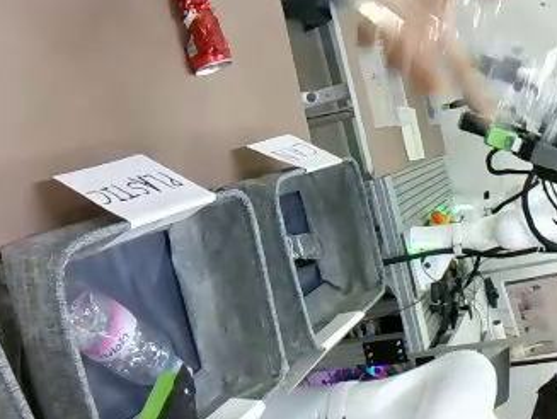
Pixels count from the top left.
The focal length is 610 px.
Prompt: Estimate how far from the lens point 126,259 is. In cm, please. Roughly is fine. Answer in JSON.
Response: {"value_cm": 59}

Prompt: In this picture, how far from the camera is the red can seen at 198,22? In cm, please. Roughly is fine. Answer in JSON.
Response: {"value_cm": 75}

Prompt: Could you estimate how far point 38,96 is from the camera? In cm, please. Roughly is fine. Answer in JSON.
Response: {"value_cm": 53}

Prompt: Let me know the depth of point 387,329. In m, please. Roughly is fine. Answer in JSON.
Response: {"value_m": 1.90}

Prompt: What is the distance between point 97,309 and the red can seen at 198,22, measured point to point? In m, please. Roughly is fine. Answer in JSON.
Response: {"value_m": 0.39}

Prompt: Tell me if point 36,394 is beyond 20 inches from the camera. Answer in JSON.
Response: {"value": false}

